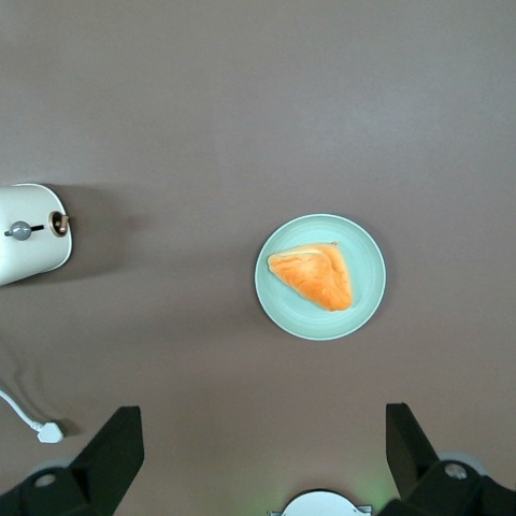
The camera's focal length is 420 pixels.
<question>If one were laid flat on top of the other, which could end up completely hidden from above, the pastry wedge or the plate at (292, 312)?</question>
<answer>The pastry wedge</answer>
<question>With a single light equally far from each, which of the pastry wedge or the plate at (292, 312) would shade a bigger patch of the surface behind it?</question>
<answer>The plate</answer>
